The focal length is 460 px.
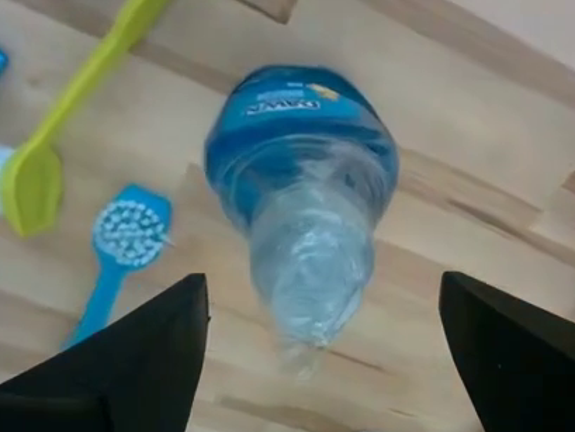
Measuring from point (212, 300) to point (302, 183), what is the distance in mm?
160

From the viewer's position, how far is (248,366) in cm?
32.8

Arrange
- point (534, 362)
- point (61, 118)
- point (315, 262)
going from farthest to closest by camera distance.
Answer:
point (61, 118)
point (315, 262)
point (534, 362)

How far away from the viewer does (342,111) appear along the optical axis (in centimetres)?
18.3

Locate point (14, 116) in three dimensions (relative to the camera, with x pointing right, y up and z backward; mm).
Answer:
(-145, 53, -243)

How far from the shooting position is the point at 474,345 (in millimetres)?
90

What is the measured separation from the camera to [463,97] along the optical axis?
24.0 cm

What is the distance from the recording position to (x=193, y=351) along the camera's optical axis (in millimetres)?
91

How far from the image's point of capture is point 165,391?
0.254 ft

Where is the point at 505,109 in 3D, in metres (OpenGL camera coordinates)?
(0.117, 0.057, -0.242)

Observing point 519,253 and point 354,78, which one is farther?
point 519,253

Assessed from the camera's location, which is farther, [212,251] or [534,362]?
[212,251]

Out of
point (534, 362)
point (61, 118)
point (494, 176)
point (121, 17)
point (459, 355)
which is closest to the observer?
point (534, 362)

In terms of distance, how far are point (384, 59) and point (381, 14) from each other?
2.1 cm

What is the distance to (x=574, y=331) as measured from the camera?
7.3 centimetres

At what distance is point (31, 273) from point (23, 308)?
0.101 ft

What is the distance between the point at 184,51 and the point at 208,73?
0.02m

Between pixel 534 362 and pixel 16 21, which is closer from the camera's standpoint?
pixel 534 362

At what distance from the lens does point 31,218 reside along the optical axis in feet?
0.79

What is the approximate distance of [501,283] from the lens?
0.29 meters

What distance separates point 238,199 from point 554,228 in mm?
207

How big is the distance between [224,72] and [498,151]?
0.511 ft

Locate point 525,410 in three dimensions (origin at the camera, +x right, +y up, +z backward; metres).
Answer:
(0.040, -0.033, -0.075)
